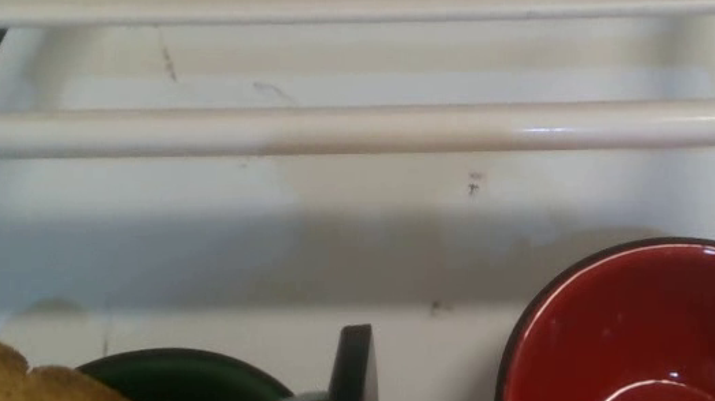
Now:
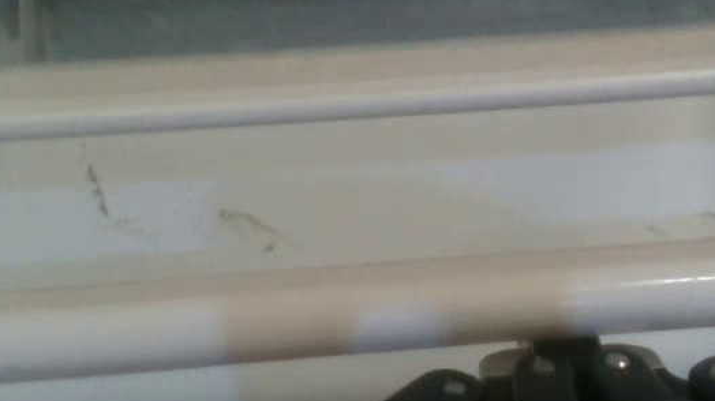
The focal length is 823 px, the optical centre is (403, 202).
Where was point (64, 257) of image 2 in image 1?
[146, 107]
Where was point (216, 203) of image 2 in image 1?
[252, 78]
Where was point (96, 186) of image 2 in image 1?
[169, 61]
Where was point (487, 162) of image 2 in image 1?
[449, 60]
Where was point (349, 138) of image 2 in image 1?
[351, 38]
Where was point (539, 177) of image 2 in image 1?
[485, 73]
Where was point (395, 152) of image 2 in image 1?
[383, 49]
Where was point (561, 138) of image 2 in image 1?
[506, 46]
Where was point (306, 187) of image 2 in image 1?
[316, 70]
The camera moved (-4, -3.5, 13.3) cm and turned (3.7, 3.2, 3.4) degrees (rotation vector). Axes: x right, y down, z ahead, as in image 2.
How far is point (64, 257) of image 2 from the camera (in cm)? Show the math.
Match in image 1: (146, 107)
Lens distortion: small
Corrected for the turn = (146, 107) rotated by (-3.7, -3.2, -3.4) degrees = (92, 176)
Parallax in y = 176 - 257 = -81 px
Pixels from centre = 176 - 202 = -26 px
Depth = (focal length * move down - pixels from centre * move ahead) / parallax = (823 * (-3.5) - (-26) * 13.3) / (-81) = (-2880.5 - (-345.8)) / (-81) = -2534.7 / (-81) = 31.3 cm
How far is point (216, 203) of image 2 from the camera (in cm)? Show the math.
Match in image 1: (252, 78)
Lens distortion: small
Corrected for the turn = (252, 78) rotated by (-3.7, -3.2, -3.4) degrees = (200, 141)
Parallax in y = 141 - 203 = -62 px
Pixels from centre = 141 - 202 = -61 px
Depth = (focal length * move down - pixels from centre * move ahead) / parallax = (823 * (-3.5) - (-61) * 13.3) / (-62) = (-2880.5 - (-811.3)) / (-62) = -2069.2 / (-62) = 33.4 cm
